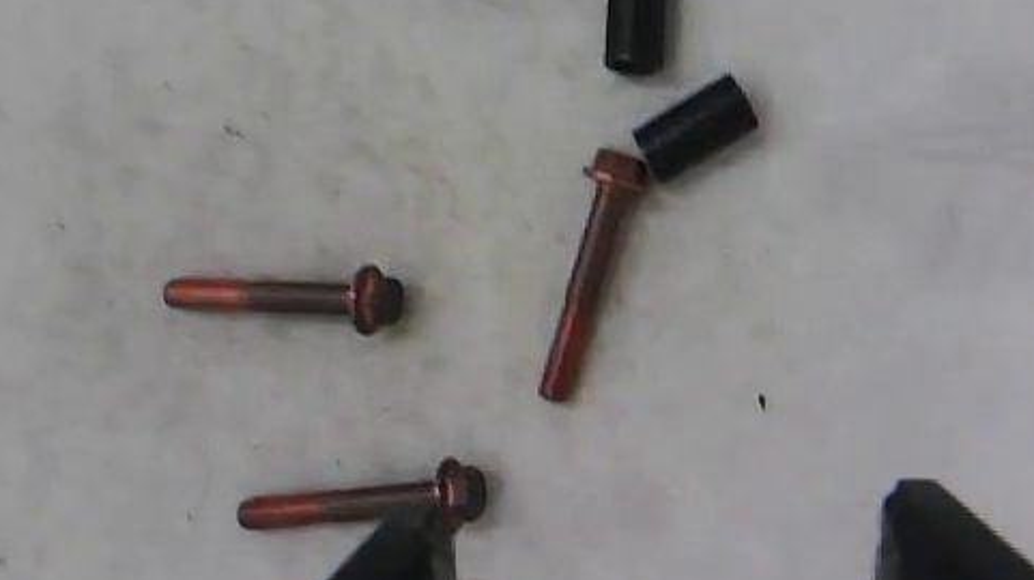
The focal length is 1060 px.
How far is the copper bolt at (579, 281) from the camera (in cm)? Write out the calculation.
Physical span ~ 7.4 cm
Opposite edges: (540, 394), (625, 153)
Span in the image = sqrt((625 - 540)**2 + (394 - 153)**2) = 256 px
Depth = focal length * physical span / span in the image = 1060 * 7.4 / 256 = 30.6 cm
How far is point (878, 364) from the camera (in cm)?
30.1
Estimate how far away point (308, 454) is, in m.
0.316
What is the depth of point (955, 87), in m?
0.305
